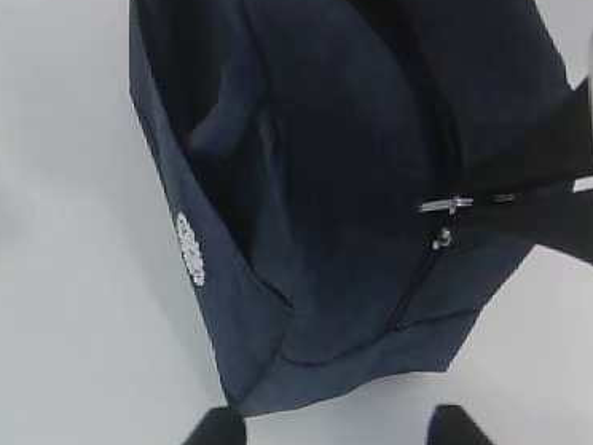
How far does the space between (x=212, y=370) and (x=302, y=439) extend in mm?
58

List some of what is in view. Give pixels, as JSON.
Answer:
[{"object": "small white logo", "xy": [188, 246]}]

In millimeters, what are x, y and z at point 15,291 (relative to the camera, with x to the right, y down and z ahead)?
(-147, 36, 417)

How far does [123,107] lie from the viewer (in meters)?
0.47

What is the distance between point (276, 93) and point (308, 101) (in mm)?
10

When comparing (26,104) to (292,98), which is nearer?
(292,98)

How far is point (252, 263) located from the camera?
269 mm

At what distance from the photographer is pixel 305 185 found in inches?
9.60

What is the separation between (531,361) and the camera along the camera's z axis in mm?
419

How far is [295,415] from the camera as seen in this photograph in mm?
399

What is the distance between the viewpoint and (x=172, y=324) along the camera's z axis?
0.41 metres

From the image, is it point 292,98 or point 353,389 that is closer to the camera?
point 292,98

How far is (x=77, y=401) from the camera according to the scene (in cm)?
39.5

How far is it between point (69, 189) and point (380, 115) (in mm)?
250

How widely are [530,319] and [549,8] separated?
0.729ft

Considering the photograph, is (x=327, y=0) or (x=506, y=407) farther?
(x=506, y=407)

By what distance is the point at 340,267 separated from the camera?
25.5 centimetres

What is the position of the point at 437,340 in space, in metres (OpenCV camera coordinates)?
(0.061, 0.051, 0.335)
